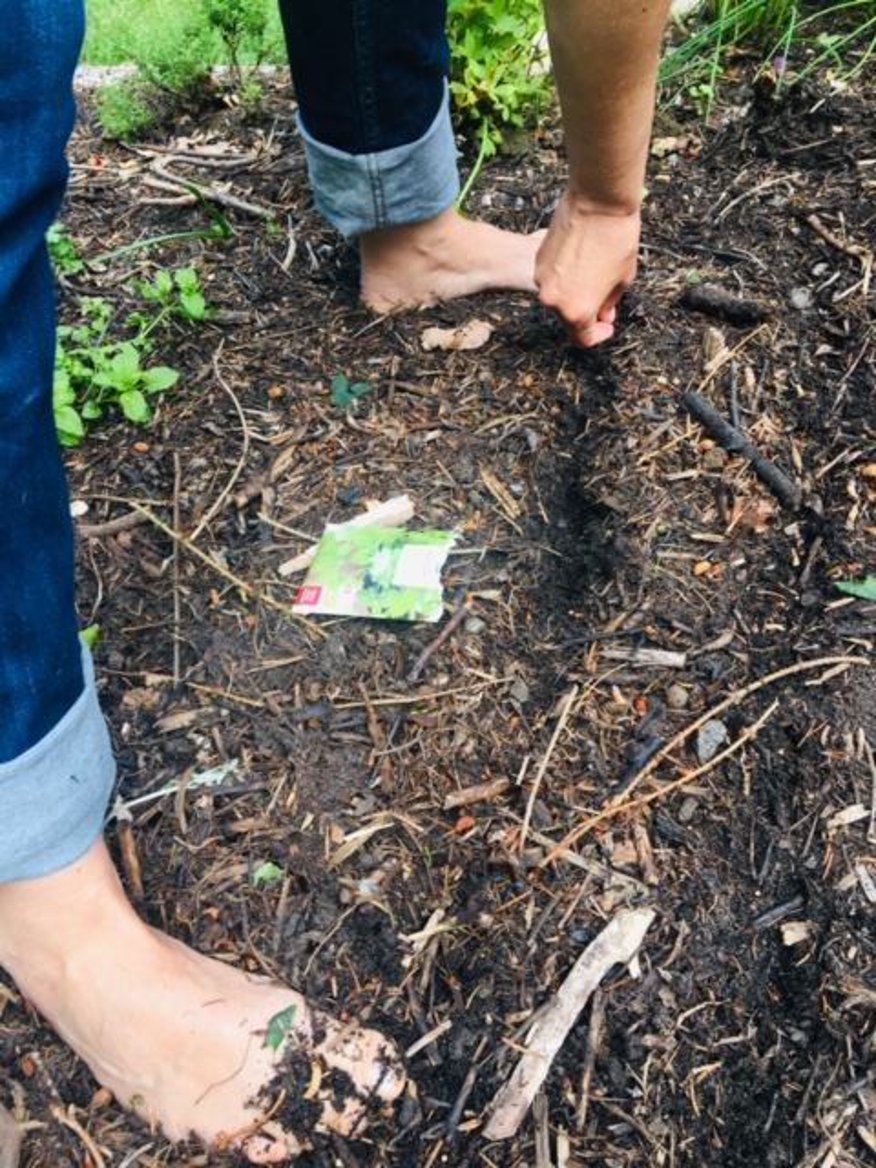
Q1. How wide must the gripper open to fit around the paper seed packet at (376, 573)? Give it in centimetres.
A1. 8.0 centimetres

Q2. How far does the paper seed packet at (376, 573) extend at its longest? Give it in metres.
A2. 0.123 metres

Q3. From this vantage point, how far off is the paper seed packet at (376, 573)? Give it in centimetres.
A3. 123.4 centimetres

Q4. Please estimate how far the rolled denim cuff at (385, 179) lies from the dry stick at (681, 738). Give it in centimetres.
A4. 59.6 centimetres

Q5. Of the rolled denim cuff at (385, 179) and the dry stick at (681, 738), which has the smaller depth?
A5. the dry stick

